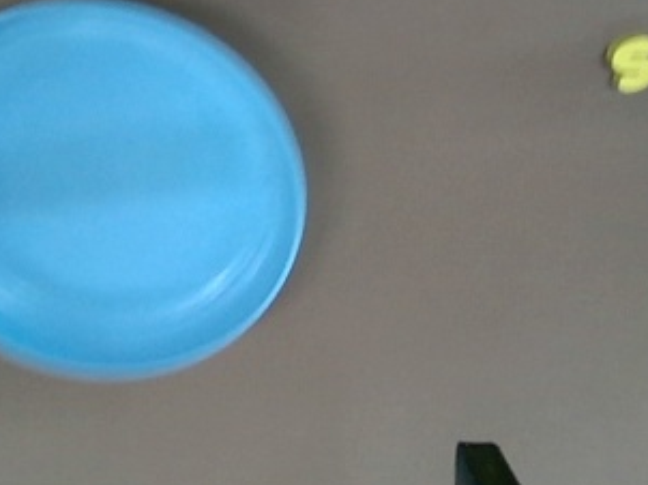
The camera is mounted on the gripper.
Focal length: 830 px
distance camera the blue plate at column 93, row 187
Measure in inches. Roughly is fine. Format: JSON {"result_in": 16}
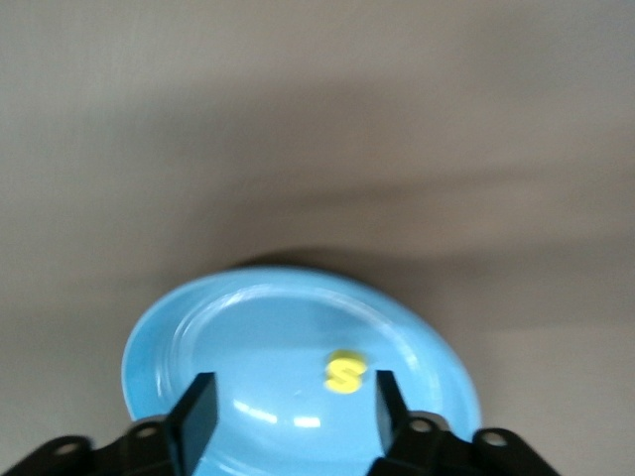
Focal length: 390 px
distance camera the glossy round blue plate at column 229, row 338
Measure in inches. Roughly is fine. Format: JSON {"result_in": 8}
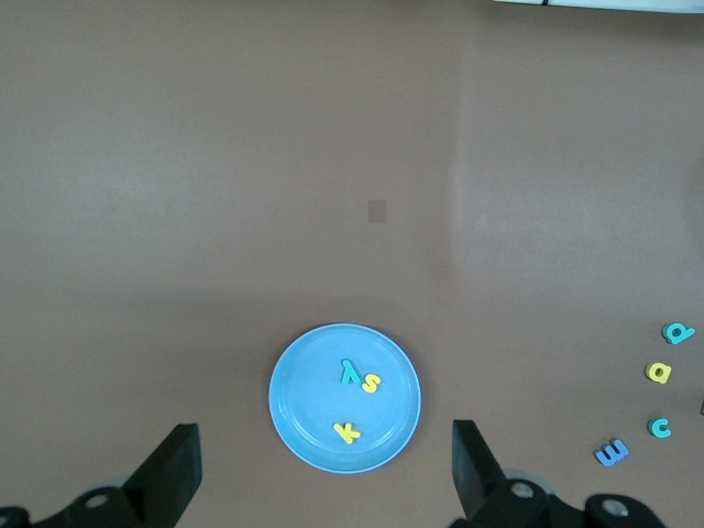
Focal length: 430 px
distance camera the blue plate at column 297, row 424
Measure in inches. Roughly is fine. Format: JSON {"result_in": 22}
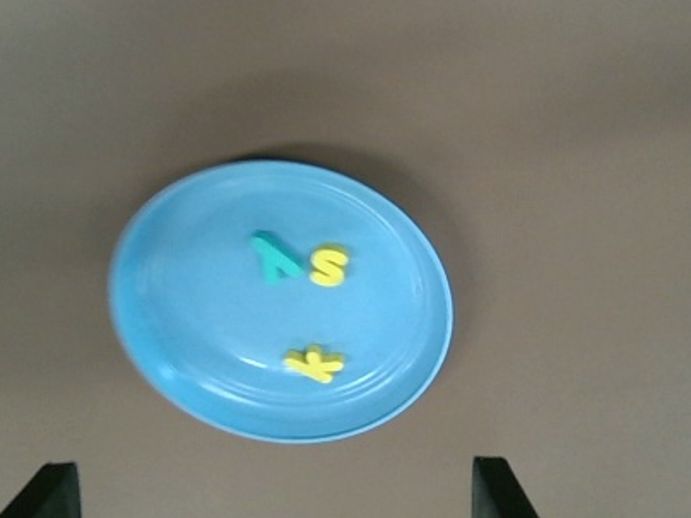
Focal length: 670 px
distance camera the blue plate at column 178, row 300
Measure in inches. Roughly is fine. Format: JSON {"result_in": 16}
